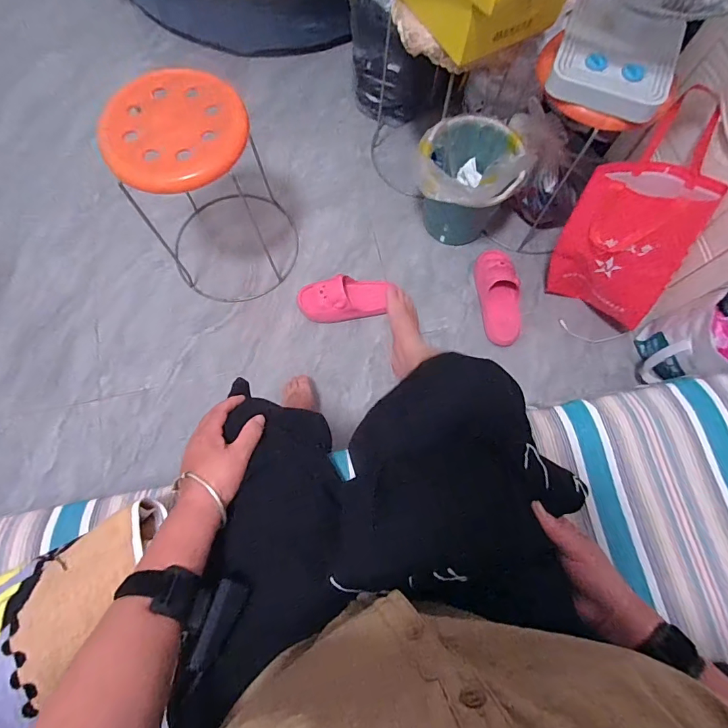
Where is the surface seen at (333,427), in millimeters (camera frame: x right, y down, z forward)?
(-76, 160, 1038)

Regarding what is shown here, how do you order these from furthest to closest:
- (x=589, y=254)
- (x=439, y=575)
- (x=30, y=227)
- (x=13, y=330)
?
1. (x=30, y=227)
2. (x=13, y=330)
3. (x=589, y=254)
4. (x=439, y=575)

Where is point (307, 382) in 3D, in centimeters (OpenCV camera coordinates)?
(-13.3, 4.4, 96.8)

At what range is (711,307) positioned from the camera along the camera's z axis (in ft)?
2.925

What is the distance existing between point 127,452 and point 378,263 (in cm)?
83.1

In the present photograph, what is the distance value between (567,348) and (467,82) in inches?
35.55

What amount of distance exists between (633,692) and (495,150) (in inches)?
45.39

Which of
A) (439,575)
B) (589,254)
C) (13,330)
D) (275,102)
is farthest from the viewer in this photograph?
(275,102)

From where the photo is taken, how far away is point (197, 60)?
5.044ft

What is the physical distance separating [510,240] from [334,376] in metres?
0.657

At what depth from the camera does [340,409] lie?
104.4cm

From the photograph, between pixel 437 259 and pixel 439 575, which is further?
pixel 437 259

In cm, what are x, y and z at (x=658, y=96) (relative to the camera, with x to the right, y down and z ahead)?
(56.6, -51.5, 79.0)

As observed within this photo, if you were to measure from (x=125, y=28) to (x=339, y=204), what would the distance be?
4.038 ft

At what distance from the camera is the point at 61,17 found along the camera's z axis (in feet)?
5.369

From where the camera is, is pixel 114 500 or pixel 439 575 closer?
pixel 439 575

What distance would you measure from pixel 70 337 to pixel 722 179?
161.5 centimetres

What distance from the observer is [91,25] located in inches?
63.12

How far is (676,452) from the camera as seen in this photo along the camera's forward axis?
52.7cm

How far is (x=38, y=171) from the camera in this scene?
1372 mm

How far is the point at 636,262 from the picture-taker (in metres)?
0.927

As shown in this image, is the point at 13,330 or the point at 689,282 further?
the point at 13,330

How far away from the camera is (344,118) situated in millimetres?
1379
